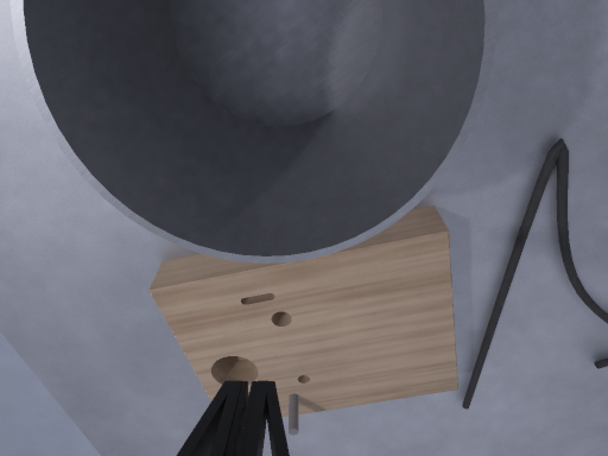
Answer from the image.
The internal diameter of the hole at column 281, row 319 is 0.010 metres.
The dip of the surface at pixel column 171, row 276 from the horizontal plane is 90 degrees.
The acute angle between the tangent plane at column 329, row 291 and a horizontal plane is 0 degrees.
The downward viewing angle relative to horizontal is 58 degrees.
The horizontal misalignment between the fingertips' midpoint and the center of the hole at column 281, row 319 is 0.079 metres.
